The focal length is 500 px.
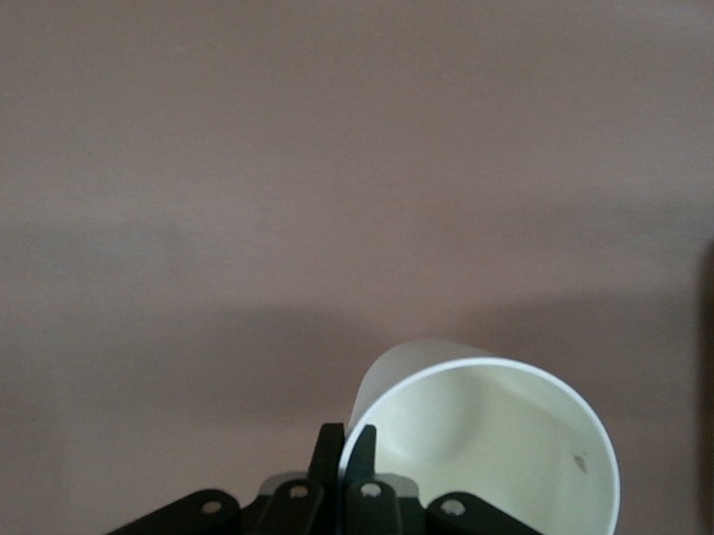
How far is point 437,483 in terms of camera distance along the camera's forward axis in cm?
19.9

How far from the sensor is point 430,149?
0.955 feet

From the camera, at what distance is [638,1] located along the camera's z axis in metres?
0.274

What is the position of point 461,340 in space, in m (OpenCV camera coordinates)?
(0.063, 0.044, 0.297)

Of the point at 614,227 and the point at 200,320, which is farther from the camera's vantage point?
the point at 200,320

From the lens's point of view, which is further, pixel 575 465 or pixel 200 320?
pixel 200 320

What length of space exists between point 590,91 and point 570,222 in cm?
7.5

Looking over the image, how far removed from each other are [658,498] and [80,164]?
41.1 cm

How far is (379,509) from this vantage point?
11.0 cm

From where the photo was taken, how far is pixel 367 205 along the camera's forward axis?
29.7cm

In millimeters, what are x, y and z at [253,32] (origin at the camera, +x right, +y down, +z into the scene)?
(-60, -137, 297)

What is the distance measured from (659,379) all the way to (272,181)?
26.0 cm

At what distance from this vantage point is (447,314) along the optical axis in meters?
0.297

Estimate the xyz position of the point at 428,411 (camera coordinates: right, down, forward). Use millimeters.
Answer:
(30, 61, 208)

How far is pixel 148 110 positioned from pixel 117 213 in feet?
0.214

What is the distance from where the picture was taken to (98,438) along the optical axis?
0.326 metres

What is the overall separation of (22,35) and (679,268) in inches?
16.35

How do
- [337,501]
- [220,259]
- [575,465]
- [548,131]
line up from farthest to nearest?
[220,259] > [548,131] > [575,465] > [337,501]

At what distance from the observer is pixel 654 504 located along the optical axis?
0.961ft

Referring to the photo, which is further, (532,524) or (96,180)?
(96,180)

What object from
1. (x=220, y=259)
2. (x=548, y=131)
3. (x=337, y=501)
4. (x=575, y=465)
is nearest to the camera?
(x=337, y=501)

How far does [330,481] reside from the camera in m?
0.128

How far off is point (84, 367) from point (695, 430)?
1.255 feet
